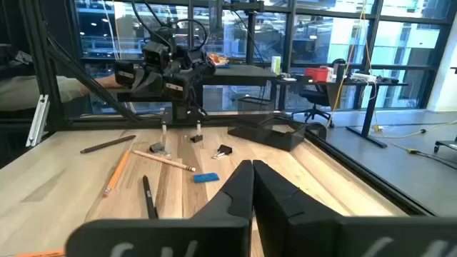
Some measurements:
If the hand keeps moving straight where it points, how far until the fingertips are level with the orange pencil at pixel (119, 168)?
Answer:
0.321 m
left or right of the jaws: the blue eraser at pixel (210, 177)
Answer:
left
how far to strafe and how far to raise or lower to aim at the black pen at pixel (148, 193)
Answer:
left 0.158 m and down 0.190 m
Shift the hand to face the orange pencil at pixel (119, 168): how much over and up or down?
Answer:
left 0.246 m and down 0.190 m
what depth is the blue eraser at pixel (210, 177) at
Answer:
0.460 m
